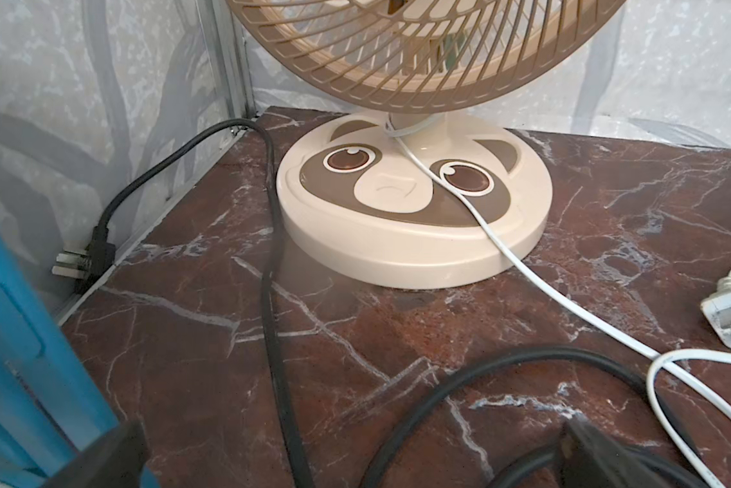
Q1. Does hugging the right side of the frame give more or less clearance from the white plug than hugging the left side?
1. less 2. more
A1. 1. less

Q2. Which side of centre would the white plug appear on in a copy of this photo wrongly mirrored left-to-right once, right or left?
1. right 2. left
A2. 2. left

